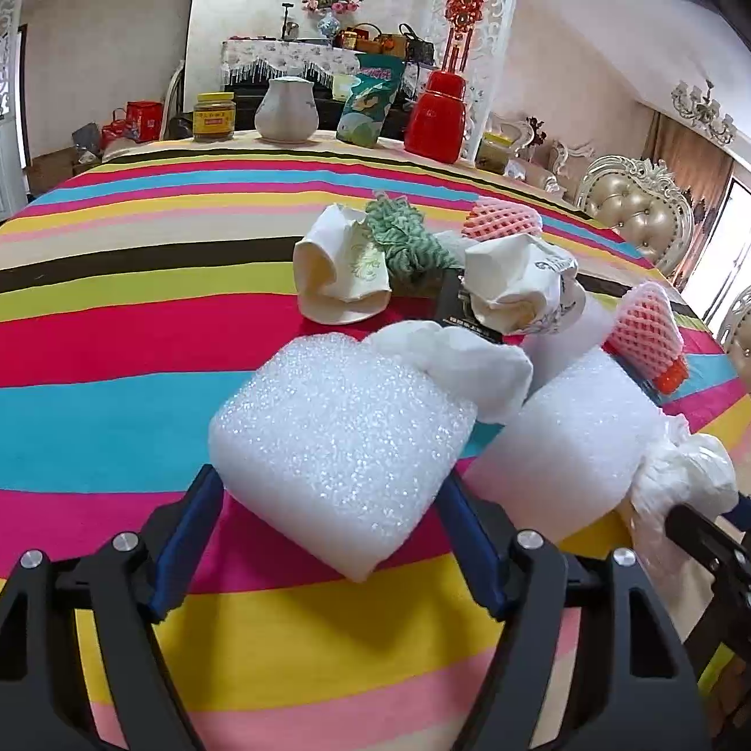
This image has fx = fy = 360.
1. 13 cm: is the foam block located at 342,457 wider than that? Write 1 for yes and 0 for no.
0
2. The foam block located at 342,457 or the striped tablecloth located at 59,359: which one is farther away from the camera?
The striped tablecloth.
